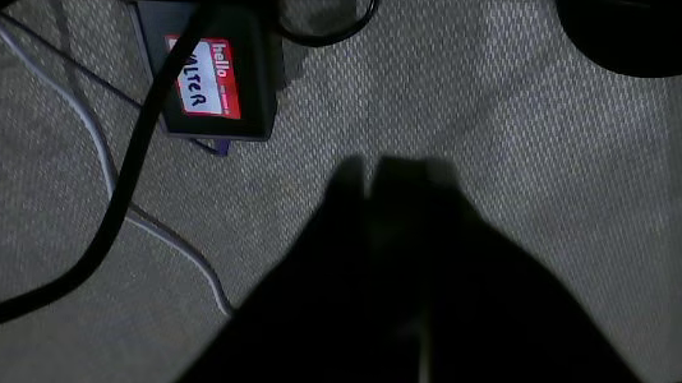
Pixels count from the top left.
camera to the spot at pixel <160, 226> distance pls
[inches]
Somewhere near 33.5 inches.
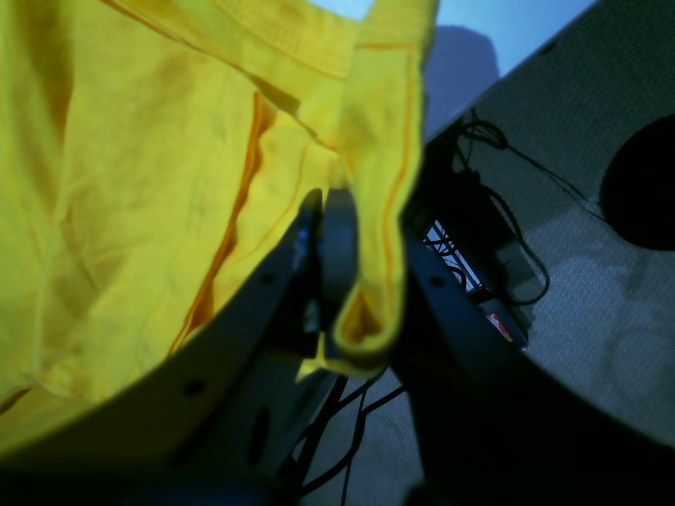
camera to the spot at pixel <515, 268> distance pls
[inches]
Somewhere near 32.6 inches.
